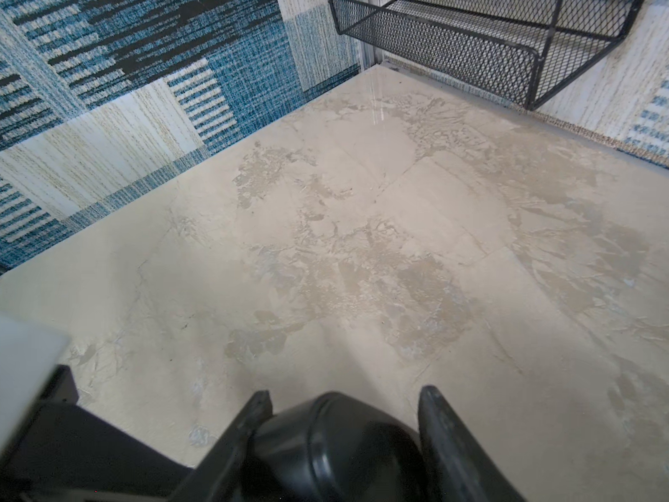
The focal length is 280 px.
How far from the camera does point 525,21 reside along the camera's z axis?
302 mm

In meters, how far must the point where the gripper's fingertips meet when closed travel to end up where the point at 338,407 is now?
0.027

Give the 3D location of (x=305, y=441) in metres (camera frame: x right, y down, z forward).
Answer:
(-0.006, 0.040, 0.065)

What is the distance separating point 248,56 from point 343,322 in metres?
0.452

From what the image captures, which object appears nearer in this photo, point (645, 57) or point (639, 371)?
point (639, 371)

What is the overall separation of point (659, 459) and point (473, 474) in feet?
0.638

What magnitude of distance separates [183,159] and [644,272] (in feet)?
2.025

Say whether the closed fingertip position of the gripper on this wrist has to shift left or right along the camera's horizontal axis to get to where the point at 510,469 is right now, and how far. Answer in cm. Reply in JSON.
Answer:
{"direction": "right", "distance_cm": 10.5}

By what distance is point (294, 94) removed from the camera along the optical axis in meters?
0.547

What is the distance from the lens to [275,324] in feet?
0.865

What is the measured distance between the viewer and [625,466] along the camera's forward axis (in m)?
0.158

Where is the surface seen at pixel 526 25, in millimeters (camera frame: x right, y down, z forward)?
(211, -232, 300)

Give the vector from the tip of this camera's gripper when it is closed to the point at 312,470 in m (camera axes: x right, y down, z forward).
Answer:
(-0.007, -0.005, -0.033)

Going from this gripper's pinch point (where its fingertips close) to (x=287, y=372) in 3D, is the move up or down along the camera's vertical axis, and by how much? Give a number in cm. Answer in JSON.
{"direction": "down", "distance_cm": 4.4}

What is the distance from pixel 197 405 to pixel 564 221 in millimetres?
355

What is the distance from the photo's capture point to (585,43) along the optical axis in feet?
0.836

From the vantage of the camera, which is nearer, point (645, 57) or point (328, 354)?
point (328, 354)

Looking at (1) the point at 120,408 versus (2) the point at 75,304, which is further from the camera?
(2) the point at 75,304

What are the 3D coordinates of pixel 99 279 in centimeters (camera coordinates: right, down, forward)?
(-28.5, 3.2, 35.4)

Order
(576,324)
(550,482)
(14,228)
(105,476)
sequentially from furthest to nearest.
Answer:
(14,228)
(576,324)
(550,482)
(105,476)

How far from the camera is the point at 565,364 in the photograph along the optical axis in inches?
7.53

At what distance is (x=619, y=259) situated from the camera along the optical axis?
222 mm

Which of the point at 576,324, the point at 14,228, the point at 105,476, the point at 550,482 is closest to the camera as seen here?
the point at 105,476

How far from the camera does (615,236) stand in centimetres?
23.3

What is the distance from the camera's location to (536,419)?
179 mm

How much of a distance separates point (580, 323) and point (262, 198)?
344 mm

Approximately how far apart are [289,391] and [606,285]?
0.857ft
